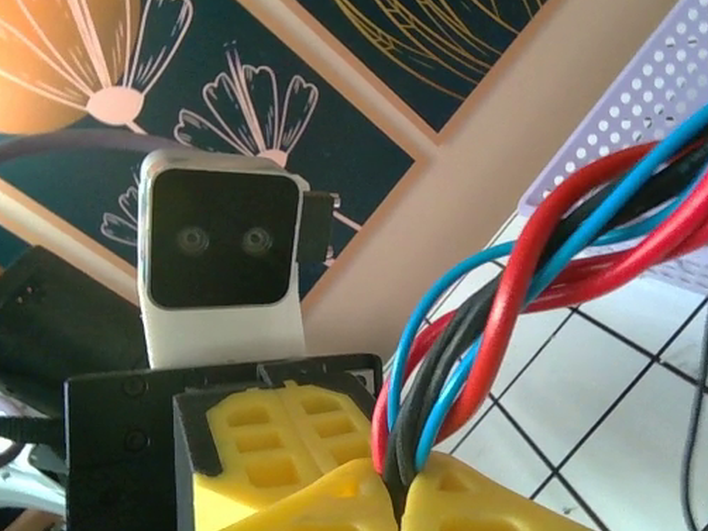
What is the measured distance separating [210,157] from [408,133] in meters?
0.539

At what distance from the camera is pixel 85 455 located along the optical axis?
0.150 m

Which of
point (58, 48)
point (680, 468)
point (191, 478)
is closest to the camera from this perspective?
point (191, 478)

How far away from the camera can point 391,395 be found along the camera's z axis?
8.3 cm

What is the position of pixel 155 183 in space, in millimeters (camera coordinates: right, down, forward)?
(-51, -21, 148)

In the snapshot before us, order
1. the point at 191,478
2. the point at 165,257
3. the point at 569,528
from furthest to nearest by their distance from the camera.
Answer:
1. the point at 165,257
2. the point at 191,478
3. the point at 569,528

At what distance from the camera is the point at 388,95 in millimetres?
662

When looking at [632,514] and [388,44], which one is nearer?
[632,514]

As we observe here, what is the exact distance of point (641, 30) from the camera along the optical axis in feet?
2.269

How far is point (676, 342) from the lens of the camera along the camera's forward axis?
1.129 feet

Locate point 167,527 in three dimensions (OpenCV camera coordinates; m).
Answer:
(-0.054, 0.077, 0.162)

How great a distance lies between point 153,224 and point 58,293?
0.330 feet

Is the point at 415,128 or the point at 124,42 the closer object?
the point at 124,42

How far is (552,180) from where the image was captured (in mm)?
452

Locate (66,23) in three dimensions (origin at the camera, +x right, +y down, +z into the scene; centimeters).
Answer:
(-29.1, -24.6, 59.0)

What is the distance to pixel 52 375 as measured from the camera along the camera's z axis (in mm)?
218

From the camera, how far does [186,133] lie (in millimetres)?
634

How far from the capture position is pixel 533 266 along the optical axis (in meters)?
0.069

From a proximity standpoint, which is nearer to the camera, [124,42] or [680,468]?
[680,468]

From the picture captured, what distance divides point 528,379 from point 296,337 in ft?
1.021

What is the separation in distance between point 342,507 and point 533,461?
0.349 meters

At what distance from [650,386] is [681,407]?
0.028 metres

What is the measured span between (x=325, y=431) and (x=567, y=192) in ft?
0.281
